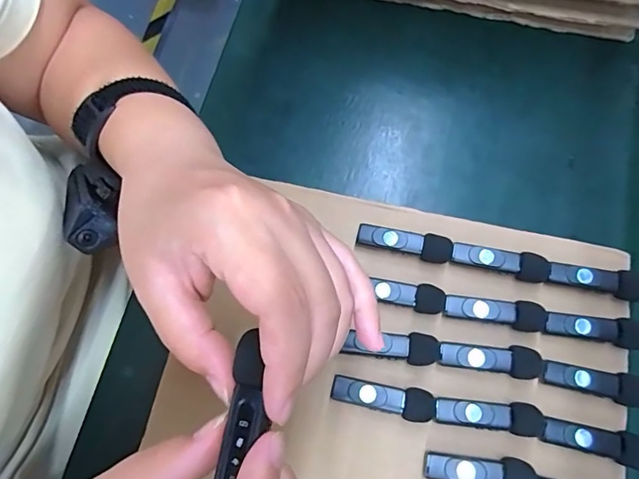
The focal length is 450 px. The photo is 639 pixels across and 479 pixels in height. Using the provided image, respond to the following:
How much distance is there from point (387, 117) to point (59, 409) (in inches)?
13.11

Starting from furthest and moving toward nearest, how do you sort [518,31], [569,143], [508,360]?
[518,31] → [569,143] → [508,360]

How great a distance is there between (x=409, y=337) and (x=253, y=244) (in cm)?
16.4

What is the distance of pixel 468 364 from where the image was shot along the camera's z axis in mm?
274

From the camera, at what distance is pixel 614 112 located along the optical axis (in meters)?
0.368

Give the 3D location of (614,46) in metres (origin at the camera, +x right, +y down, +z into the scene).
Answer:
(0.264, -0.173, 0.386)

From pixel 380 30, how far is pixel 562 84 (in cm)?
16.6

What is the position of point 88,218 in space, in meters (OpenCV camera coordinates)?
(-0.131, -0.012, 0.261)

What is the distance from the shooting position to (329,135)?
37.3 cm

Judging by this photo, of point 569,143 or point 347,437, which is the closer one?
point 347,437

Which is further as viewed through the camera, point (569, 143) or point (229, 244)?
point (569, 143)

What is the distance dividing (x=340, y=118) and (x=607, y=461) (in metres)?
0.307

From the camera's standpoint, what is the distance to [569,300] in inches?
11.78

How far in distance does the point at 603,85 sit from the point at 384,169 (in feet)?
0.669

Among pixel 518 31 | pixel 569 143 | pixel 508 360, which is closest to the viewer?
pixel 508 360

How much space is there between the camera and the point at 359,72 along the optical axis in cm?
39.1

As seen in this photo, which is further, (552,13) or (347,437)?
(552,13)

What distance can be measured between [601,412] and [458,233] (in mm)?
145

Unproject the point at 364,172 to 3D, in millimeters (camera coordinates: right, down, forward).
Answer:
(37, -55, 361)

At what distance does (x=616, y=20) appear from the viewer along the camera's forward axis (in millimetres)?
367

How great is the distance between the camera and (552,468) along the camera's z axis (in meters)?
0.265

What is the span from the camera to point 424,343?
282 millimetres

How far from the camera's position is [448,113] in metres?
0.373
